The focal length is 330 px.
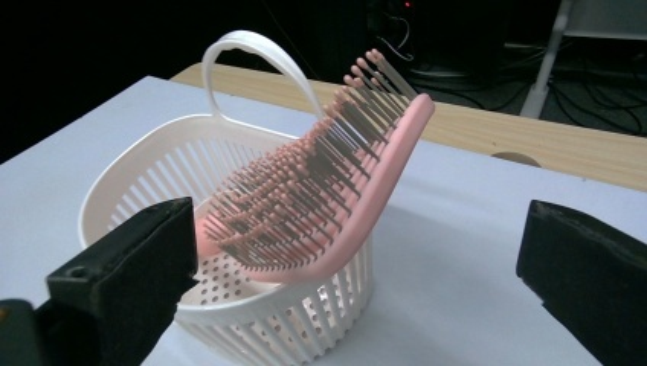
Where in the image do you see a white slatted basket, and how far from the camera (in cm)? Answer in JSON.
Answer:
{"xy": [220, 282], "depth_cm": 24.2}

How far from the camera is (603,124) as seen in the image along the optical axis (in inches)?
50.14

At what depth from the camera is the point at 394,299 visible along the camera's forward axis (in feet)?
0.705

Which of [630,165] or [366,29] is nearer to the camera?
[630,165]

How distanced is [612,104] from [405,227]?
1.596 m

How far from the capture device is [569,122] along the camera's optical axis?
1311mm

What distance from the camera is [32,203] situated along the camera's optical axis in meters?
0.356

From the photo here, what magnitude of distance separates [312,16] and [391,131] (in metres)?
1.294

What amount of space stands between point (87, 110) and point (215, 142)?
3.104 feet

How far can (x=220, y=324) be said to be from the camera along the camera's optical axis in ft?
0.456

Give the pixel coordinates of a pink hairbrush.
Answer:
(328, 183)

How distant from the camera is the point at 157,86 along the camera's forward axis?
1.654 feet

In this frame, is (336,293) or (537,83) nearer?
(336,293)

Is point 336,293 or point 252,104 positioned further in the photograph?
point 252,104

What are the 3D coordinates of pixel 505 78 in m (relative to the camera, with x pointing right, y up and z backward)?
(0.858, 0.490, -1.548)

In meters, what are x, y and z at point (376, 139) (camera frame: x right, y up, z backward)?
(0.015, 0.012, -0.095)

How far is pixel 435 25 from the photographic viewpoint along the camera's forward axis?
1.522 m

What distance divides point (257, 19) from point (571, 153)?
4.115 ft

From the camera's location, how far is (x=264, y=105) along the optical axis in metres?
0.411
